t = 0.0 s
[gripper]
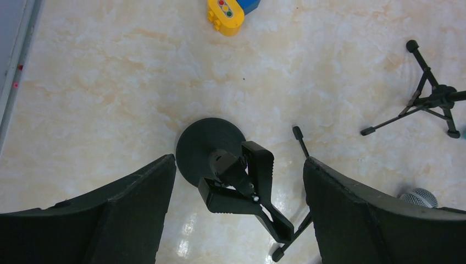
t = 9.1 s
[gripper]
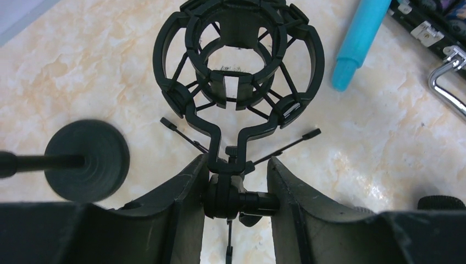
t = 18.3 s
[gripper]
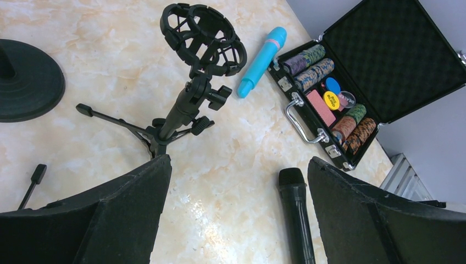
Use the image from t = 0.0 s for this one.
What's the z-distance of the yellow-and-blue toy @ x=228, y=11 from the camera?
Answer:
That's 35 centimetres.
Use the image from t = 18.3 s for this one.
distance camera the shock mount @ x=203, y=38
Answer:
23 centimetres or so.
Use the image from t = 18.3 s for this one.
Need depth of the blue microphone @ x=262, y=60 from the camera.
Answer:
Approximately 50 centimetres.
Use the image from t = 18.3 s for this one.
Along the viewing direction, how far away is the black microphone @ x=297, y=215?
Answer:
About 40 centimetres from the camera.
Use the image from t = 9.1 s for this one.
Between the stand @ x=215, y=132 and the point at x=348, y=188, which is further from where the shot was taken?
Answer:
It would be the point at x=348, y=188.
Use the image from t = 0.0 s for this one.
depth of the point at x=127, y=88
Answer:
It's 35 centimetres away.
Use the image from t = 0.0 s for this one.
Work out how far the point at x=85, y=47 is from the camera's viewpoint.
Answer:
Somewhere near 34 centimetres.
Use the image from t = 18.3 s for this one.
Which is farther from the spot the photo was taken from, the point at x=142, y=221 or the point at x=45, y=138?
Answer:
The point at x=45, y=138 is further away.
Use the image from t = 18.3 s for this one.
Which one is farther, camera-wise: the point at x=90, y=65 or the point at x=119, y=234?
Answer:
The point at x=90, y=65 is the more distant one.
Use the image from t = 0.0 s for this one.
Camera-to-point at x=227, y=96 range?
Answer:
The camera is 37 centimetres from the point at x=227, y=96.
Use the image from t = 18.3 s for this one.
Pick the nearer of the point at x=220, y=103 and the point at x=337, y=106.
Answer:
The point at x=220, y=103 is in front.
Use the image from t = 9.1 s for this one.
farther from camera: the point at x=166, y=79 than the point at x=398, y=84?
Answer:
No.
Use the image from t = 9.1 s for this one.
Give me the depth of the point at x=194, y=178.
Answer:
About 10 centimetres.
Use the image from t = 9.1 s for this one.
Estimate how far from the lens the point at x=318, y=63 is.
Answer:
Maybe 13 centimetres.
